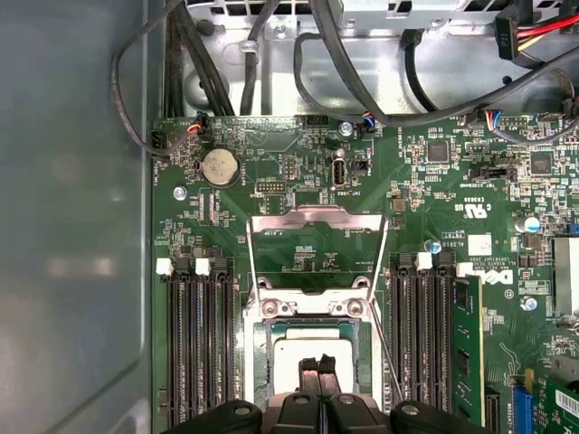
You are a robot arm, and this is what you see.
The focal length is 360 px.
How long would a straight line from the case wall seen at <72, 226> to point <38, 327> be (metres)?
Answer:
0.038 metres.
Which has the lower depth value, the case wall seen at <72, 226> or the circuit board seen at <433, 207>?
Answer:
The case wall.
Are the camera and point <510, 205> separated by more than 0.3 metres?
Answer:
No.
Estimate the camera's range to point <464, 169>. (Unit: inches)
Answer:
7.9 inches.
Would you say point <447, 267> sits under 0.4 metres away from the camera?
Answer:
Yes.
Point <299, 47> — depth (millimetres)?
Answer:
169 millimetres.
